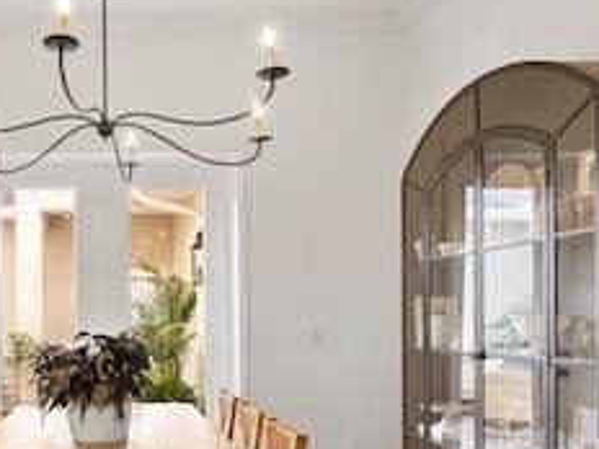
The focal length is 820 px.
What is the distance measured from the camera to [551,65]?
3.33 m

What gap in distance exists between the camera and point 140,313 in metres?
5.27

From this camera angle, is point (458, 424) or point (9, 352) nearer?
point (458, 424)

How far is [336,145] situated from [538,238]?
7.53ft

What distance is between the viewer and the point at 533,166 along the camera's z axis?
349 centimetres

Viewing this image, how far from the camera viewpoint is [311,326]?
212 inches

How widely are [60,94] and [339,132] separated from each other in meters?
1.79

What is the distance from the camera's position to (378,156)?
5.63 metres

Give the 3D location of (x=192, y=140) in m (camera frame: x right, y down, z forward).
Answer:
(-0.70, -0.53, 5.38)

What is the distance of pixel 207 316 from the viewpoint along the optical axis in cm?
538

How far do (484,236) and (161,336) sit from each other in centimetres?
228

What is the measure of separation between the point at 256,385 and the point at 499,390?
1.95 metres

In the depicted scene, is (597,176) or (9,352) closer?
(597,176)

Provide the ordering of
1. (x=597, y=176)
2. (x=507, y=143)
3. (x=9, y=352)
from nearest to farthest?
1. (x=597, y=176)
2. (x=507, y=143)
3. (x=9, y=352)

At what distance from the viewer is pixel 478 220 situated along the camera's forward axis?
152 inches

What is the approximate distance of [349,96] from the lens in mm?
5623

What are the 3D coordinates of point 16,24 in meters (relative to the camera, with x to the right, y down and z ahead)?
(-1.78, -1.27, 5.11)

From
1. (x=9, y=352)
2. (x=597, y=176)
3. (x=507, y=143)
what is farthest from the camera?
(x=9, y=352)

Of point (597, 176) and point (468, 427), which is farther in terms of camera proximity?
point (468, 427)

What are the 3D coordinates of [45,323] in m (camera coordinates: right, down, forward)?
(-1.64, 0.64, 5.13)

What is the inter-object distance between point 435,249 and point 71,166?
2.34m

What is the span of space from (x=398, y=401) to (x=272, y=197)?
1.53 m

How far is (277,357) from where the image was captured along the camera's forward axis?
5.30 metres
